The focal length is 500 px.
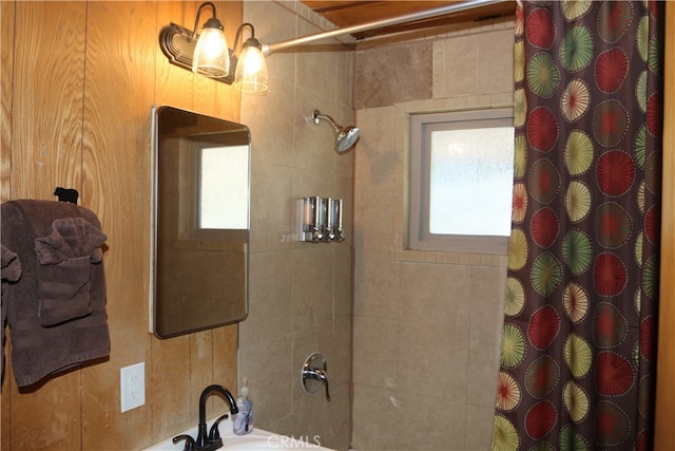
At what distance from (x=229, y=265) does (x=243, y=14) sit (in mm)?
922

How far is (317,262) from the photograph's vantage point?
2.29m

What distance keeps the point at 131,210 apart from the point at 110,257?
0.48 feet

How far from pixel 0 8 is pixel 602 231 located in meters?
1.66

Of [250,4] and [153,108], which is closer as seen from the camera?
[153,108]

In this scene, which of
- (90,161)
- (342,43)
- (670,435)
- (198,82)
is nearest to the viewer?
(670,435)

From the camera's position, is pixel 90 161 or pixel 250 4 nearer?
pixel 90 161

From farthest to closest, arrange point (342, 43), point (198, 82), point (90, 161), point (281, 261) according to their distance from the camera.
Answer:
point (342, 43) → point (281, 261) → point (198, 82) → point (90, 161)

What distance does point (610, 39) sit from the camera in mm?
1464

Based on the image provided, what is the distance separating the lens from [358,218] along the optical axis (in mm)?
2570

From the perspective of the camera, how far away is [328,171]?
2367mm

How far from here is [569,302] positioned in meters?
1.53

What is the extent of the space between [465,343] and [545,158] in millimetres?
1093

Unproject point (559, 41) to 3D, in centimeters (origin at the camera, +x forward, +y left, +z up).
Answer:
(153, -68, 57)

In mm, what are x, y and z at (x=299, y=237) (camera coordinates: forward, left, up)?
(2156, 167, -50)

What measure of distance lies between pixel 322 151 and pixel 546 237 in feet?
3.71

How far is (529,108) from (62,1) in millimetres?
1331

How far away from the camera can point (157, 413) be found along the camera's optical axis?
1520 mm

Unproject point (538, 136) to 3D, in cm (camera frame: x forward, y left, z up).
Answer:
(153, -62, 27)

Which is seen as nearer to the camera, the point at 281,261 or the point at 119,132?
the point at 119,132

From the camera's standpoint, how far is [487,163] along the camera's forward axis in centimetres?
238

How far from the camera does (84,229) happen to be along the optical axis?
118 cm

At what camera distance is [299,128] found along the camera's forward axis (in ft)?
7.05
